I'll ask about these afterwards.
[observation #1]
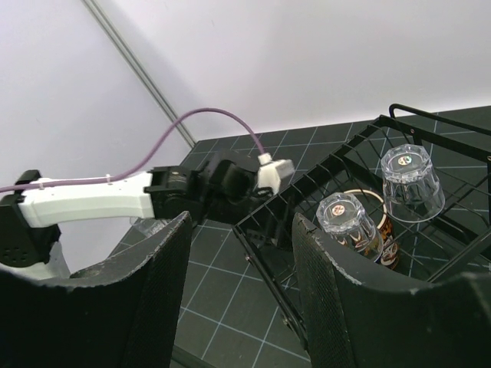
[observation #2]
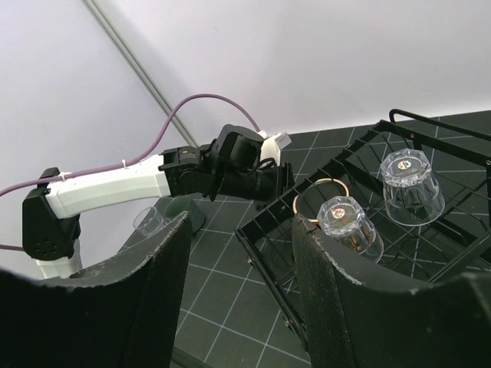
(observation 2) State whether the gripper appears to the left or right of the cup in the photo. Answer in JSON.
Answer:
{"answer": "left"}
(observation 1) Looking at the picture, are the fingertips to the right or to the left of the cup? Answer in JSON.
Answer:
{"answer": "left"}
